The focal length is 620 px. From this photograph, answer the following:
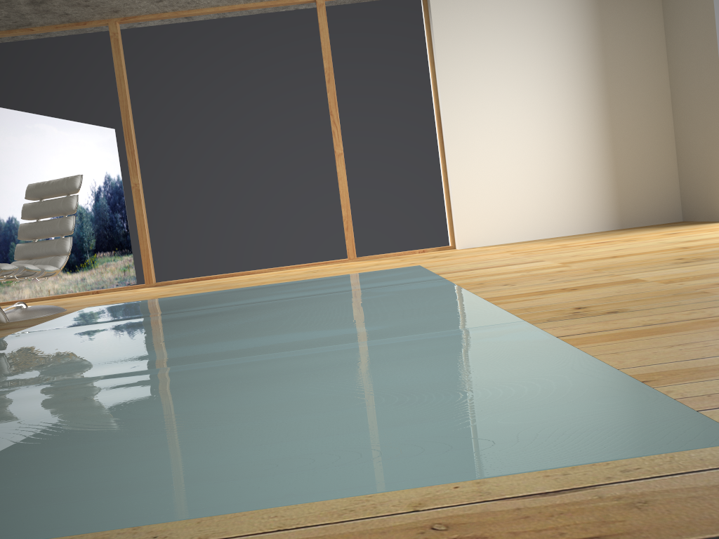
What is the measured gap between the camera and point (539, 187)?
569 centimetres

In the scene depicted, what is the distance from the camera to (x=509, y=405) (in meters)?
1.22

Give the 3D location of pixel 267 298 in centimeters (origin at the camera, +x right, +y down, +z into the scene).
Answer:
(-54, 28, 361)

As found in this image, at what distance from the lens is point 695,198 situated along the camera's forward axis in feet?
18.1

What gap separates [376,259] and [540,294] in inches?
128

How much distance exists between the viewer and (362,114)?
575 cm

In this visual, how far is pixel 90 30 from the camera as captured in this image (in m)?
5.62

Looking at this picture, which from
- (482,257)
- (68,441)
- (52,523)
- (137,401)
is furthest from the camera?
(482,257)

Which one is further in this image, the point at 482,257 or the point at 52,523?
the point at 482,257

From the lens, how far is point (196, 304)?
12.3 ft

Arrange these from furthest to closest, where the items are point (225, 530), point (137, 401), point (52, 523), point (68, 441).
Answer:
point (137, 401) > point (68, 441) > point (52, 523) > point (225, 530)

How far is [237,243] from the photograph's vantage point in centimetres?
577

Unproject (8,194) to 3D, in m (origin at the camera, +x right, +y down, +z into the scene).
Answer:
(-3.20, -0.52, 5.66)

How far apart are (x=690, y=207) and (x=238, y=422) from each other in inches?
214

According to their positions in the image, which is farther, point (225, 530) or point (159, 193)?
point (159, 193)

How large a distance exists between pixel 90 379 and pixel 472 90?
4.52 m

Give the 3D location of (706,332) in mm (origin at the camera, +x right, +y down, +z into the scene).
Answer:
(891, 209, 1597)

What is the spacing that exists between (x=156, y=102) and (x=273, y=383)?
15.4 feet

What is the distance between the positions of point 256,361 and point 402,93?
14.1 ft

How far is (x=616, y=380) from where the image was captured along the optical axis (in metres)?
1.29

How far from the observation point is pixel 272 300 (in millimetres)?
3506

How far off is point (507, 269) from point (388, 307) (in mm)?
1137

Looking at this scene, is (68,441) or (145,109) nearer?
(68,441)
